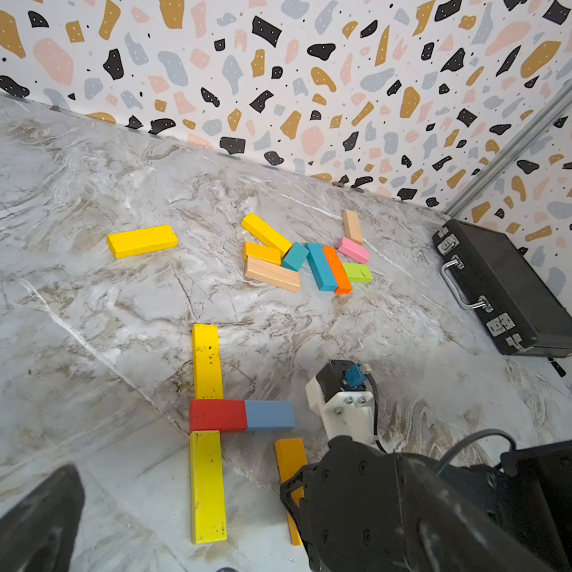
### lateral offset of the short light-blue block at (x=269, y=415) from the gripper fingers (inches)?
right by 1.3 in

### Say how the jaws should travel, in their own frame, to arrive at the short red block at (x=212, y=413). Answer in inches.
left by 1.1 in, down by 6.6 in and forward by 7.4 in

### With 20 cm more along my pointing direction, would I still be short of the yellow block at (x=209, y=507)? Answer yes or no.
no

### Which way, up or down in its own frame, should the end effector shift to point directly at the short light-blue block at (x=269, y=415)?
down

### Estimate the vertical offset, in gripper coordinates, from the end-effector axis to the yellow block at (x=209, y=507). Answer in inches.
down by 8.0 in

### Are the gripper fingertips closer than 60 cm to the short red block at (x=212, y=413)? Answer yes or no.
yes

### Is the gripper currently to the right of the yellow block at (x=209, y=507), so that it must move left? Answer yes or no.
yes

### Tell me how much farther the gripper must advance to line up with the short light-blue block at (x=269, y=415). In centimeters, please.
20.4 cm

